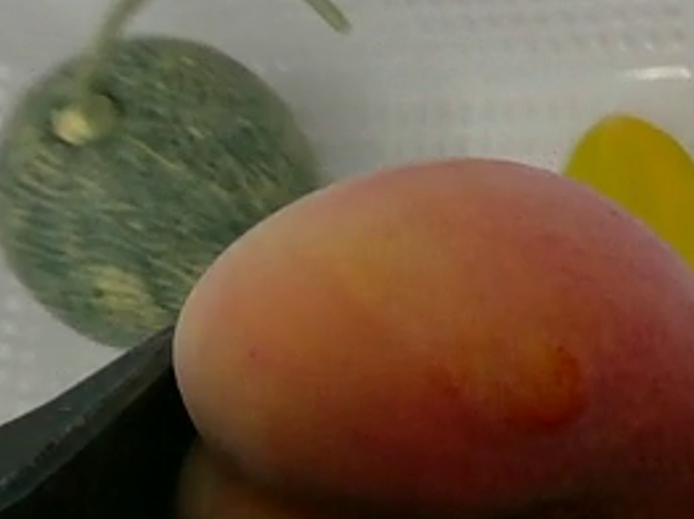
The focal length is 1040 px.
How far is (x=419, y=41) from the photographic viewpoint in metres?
0.436

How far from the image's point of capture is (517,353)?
0.311ft

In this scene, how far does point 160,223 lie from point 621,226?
26.9cm

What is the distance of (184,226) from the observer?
0.364m

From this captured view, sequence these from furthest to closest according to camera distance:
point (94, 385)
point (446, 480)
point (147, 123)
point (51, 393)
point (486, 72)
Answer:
1. point (51, 393)
2. point (486, 72)
3. point (147, 123)
4. point (94, 385)
5. point (446, 480)

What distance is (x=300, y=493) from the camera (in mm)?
99

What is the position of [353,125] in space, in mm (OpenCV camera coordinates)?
(4, -59, 461)

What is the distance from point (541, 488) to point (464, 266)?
0.072ft

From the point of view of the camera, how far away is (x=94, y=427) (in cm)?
10.7

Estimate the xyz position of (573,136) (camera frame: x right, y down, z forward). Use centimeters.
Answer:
(9.3, -5.1, 41.8)

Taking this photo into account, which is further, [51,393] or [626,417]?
[51,393]

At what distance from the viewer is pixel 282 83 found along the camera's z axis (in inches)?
18.84

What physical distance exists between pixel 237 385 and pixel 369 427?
15 mm

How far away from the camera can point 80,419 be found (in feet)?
0.360

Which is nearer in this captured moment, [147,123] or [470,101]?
[147,123]

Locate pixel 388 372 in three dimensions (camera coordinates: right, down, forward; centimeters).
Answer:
(0.4, 1.0, 9.6)

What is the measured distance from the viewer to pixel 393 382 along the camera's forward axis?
0.313ft

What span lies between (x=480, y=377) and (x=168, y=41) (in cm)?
32.2

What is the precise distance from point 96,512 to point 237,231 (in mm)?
270

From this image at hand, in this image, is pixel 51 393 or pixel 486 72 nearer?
pixel 486 72

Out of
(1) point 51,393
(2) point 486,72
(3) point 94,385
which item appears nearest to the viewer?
(3) point 94,385

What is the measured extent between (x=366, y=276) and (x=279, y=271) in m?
0.010

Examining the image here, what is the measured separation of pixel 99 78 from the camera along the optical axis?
378mm
